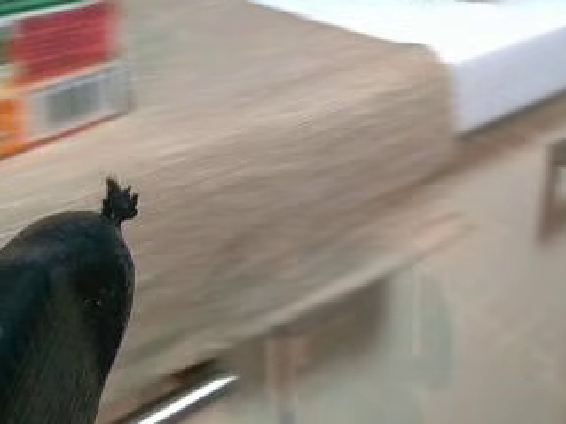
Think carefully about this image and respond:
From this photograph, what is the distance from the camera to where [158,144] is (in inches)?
8.89

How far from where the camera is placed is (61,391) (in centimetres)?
7.8

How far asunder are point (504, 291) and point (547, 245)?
4.0cm

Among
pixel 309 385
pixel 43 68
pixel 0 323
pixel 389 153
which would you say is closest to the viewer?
pixel 0 323

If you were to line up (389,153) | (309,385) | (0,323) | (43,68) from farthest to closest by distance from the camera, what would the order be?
(309,385) → (389,153) → (43,68) → (0,323)

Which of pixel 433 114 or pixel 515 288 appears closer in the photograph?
pixel 433 114

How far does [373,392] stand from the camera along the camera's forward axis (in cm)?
38.5

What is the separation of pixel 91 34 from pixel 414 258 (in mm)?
150

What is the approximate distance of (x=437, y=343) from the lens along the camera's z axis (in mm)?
405

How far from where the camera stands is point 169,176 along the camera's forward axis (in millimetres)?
219

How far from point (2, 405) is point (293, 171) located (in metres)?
0.18

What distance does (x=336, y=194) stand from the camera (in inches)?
10.17

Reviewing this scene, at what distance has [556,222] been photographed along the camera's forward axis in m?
0.43

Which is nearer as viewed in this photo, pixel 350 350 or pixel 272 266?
pixel 272 266

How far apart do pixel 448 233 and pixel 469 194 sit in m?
0.07

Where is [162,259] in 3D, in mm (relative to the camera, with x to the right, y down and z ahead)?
(-37, 14, 225)

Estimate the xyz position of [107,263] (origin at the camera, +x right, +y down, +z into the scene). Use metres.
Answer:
(-0.022, 0.006, 0.093)

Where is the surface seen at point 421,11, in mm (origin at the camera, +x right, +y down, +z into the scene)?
(67, -98, 344)

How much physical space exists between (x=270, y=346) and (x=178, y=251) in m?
0.10

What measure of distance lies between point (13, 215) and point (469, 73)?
0.624ft

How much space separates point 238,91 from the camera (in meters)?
0.26

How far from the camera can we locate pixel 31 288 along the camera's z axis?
0.240 ft
